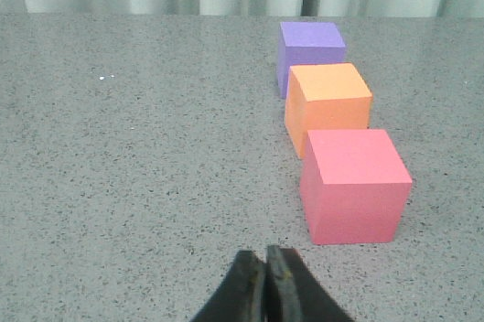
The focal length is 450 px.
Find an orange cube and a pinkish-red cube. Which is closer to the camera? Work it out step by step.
Orange cube: at (329, 96), depth: about 36.9 cm
Pinkish-red cube: at (356, 181), depth: about 29.0 cm
Compare the depths: 29.0 < 36.9
Closer: pinkish-red cube
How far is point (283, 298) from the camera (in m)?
0.094
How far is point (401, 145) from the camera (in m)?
0.427
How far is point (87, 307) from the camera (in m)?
0.279
